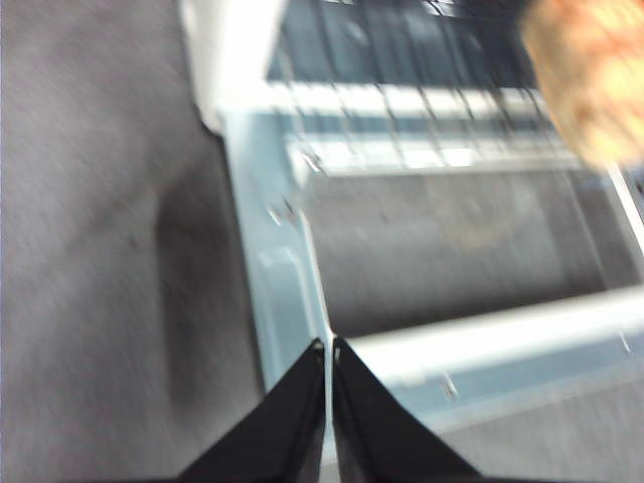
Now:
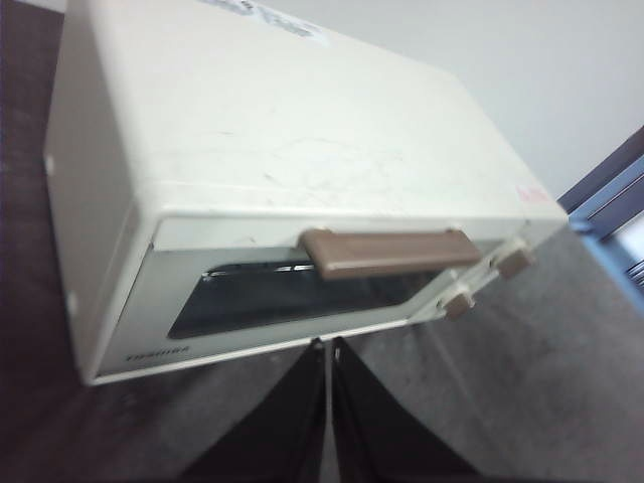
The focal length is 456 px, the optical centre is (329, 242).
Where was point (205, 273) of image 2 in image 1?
out of view
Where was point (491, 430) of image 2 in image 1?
out of view
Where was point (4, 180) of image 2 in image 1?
out of view
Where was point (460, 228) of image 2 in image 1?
out of view
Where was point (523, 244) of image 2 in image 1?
out of view
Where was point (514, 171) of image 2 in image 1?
out of view
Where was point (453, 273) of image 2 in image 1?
out of view
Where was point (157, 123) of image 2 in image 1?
out of view
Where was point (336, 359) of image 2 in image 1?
on the gripper
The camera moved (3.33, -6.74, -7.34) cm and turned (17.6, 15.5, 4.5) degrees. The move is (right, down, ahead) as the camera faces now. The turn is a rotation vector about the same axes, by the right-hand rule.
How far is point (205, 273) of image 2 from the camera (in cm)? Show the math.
Match in image 1: out of view, so can't triangulate
Estimated depth ≈ 24.3 cm
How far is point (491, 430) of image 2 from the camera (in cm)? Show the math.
Match in image 1: out of view, so can't triangulate
Estimated depth ≈ 48.7 cm
